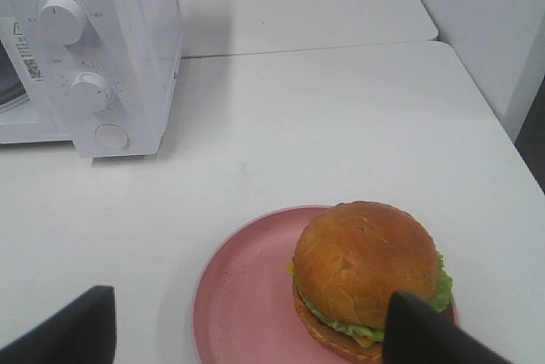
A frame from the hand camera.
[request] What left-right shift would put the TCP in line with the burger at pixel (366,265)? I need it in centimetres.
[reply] 7.9 to the right
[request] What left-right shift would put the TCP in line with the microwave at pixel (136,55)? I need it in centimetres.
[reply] 11.1 to the left
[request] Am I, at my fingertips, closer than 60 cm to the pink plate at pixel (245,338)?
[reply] Yes.
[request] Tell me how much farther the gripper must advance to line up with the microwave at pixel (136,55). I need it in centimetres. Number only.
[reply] 38.7
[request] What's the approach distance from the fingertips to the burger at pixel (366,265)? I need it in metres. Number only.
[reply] 0.169
